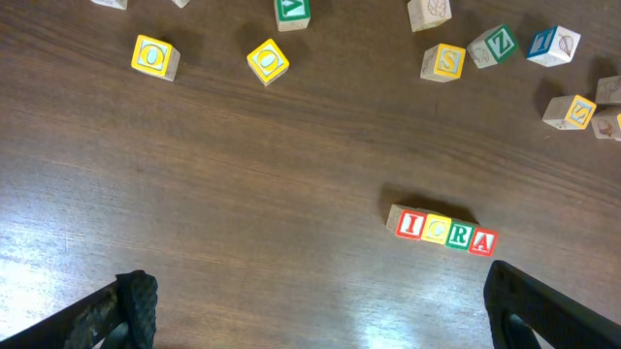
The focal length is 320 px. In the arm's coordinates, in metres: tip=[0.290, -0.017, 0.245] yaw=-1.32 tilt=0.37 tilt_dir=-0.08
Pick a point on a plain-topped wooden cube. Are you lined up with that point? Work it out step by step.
Plain-topped wooden cube: at (437, 15)
Going straight down, the gripper lands at: (280, 181)
Offset right in the picture ≈ 0.156 m
Offset up in the picture ≈ 0.174 m
Picture right, in the arm's axes = (cos(yaw), sin(yaw)) = (cos(-1.32), sin(-1.32)) = (0.248, -0.969)
Picture up, in the arm's axes = (-sin(yaw), cos(yaw)) = (0.969, 0.248)
Move = offset right × picture right + offset up × picture up = 0.156 × (0.248, -0.969) + 0.174 × (0.969, 0.248) = (0.207, -0.108) m
Target = tip + move = (0.290, -0.017) + (0.207, -0.108) = (0.497, -0.125) m
Distance to move = √(0.207² + (-0.108)²) = 0.233 m
Lined up (within 0.02 m)? 0.233 ≥ 0.02, so no
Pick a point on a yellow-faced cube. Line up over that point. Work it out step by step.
Yellow-faced cube: at (268, 62)
Going straight down, the gripper lands at: (280, 181)
Offset right in the picture ≈ -0.014 m
Offset up in the picture ≈ 0.119 m
Picture right, in the arm's axes = (cos(yaw), sin(yaw)) = (cos(-1.32), sin(-1.32)) = (0.248, -0.969)
Picture up, in the arm's axes = (-sin(yaw), cos(yaw)) = (0.969, 0.248)
Move = offset right × picture right + offset up × picture up = -0.014 × (0.248, -0.969) + 0.119 × (0.969, 0.248) = (0.112, 0.043) m
Target = tip + move = (0.290, -0.017) + (0.112, 0.043) = (0.402, 0.026) m
Distance to move = √(0.112² + 0.043²) = 0.120 m
Already lined up (within 0.02 m)? 0.120 ≥ 0.02, so no
